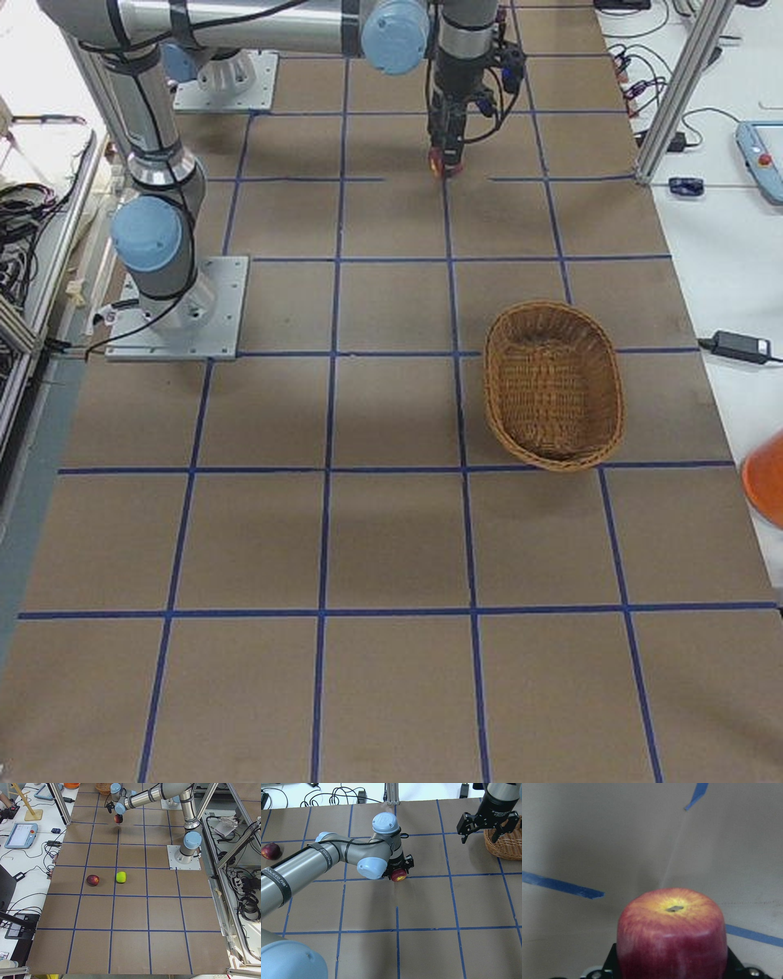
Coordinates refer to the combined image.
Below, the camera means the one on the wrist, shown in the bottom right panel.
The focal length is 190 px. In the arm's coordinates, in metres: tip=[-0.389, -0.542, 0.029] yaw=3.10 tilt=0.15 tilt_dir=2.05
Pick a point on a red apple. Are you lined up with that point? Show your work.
Red apple: at (671, 938)
Spot straight below the gripper: (663, 930)
Error right in the picture ≈ -0.002 m
Error up in the picture ≈ 0.029 m (as if seen from straight overhead; perspective puts the point's pixel below the landing spot)
Picture right, in the arm's axes = (cos(yaw), sin(yaw)) = (cos(3.10), sin(3.10)) = (-0.999, 0.042)
Picture up, in the arm's axes = (-sin(yaw), cos(yaw)) = (-0.042, -0.999)
Move = error right × picture right + error up × picture up = -0.002 × (-0.999, 0.042) + 0.029 × (-0.042, -0.999) = (0.001, -0.029) m
New position = tip + move = (-0.389, -0.542) + (0.001, -0.029) = (-0.388, -0.571) m
Distance to move = √(0.001² + (-0.029)²) = 0.029 m
Lined up (within 0.02 m)? 0.029 ≥ 0.02, so no
